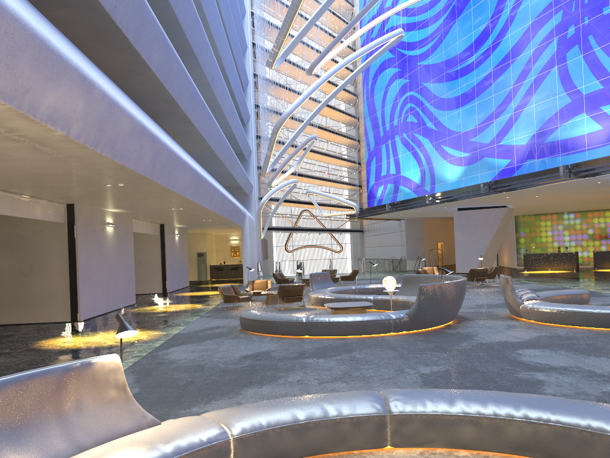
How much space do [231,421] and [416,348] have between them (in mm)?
5492

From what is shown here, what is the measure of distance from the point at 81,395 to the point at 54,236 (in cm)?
1279

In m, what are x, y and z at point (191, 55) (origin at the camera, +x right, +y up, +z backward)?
(-4.21, 7.09, -19.59)

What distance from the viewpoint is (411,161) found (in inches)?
1373

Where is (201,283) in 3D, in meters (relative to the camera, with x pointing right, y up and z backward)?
(-6.73, -2.36, -34.20)

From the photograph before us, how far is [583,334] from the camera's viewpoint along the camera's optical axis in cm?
976

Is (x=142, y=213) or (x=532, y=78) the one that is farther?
(x=532, y=78)

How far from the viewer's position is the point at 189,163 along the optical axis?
14096mm

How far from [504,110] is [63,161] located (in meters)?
22.9

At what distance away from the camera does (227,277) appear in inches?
1521

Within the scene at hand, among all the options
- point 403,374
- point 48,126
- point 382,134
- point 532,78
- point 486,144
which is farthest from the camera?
point 382,134

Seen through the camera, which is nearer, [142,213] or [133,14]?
[133,14]

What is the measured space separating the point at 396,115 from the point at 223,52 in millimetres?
15401

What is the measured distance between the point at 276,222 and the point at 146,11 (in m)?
35.7

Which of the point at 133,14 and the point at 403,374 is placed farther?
the point at 133,14

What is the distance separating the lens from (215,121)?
19.6 m

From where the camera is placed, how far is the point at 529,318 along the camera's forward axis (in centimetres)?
1152

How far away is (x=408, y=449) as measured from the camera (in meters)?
4.57

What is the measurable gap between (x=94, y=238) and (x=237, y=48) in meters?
19.3

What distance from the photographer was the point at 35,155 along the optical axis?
27.5 feet

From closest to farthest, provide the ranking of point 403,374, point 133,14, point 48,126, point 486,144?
1. point 48,126
2. point 403,374
3. point 133,14
4. point 486,144

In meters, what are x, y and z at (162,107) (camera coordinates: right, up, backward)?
(-4.72, 4.62, -17.53)

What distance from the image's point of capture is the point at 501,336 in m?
9.93
